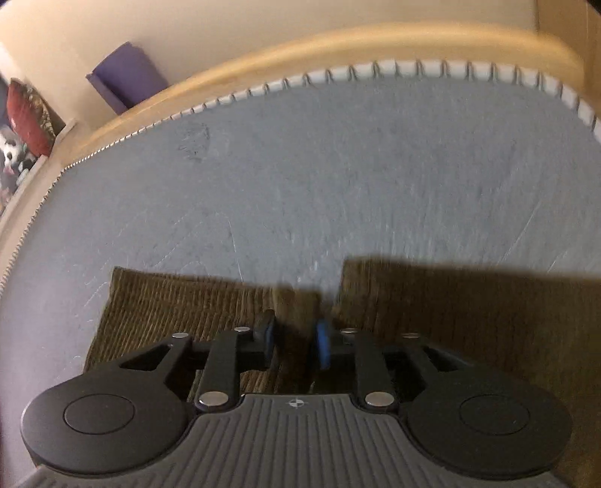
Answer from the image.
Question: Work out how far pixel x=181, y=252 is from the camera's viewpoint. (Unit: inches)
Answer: 9.4 inches

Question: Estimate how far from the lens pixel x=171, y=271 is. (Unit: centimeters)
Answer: 23.3 centimeters

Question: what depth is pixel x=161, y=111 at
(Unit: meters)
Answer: 0.482 meters

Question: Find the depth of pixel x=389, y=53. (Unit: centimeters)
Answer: 28.1 centimeters

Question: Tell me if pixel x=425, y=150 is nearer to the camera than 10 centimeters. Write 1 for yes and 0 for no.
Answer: 0

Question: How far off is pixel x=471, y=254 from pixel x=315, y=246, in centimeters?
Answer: 10.0 centimeters

